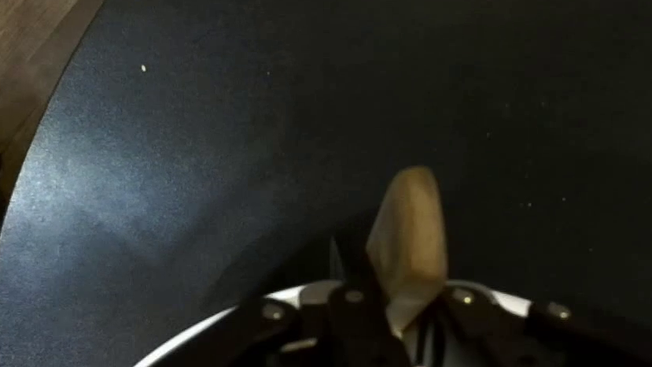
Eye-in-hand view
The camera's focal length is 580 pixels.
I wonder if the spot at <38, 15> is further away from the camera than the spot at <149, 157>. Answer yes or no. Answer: Yes
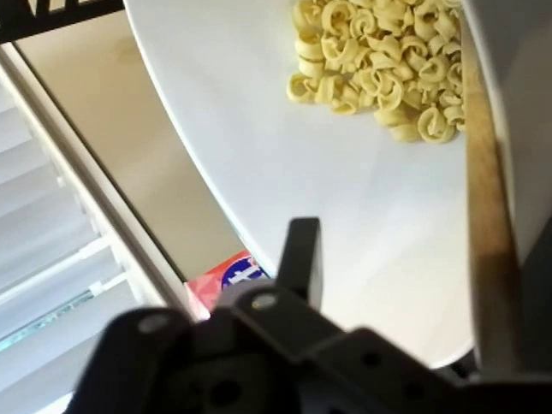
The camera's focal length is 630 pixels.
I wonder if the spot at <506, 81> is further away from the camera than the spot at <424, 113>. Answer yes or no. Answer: No
